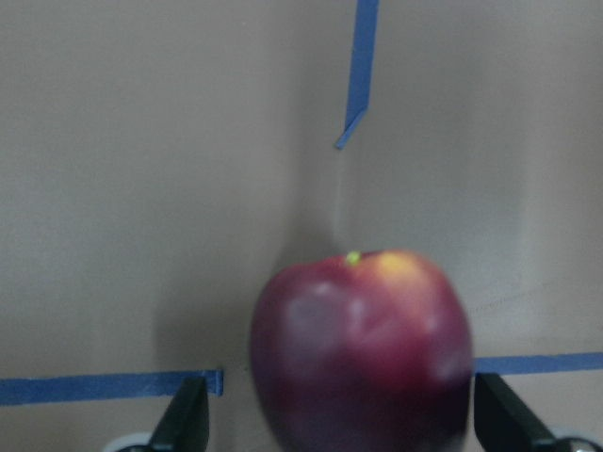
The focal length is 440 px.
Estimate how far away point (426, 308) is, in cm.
16.4
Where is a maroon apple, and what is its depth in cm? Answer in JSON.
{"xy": [363, 352], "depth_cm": 15.4}
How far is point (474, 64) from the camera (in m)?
0.201
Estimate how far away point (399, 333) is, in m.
0.157
